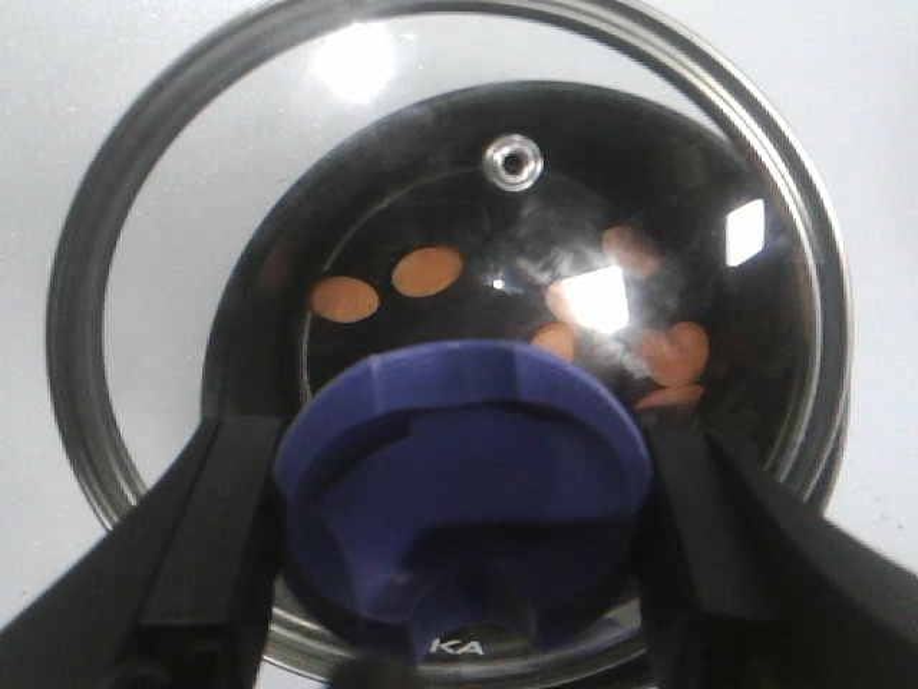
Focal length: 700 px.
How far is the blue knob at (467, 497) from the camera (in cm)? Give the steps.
Actual size ≈ 5.1 cm
Edges: (287, 516), (651, 479)
Size in the image = sqrt((651 - 287)^2 + (516 - 479)^2) = 366 px
Distance = focal length * actual size / size in the image = 700 * 5.1 / 366 = 9.8 cm
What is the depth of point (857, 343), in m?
0.28
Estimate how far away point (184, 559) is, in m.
0.08
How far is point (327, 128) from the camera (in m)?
0.26
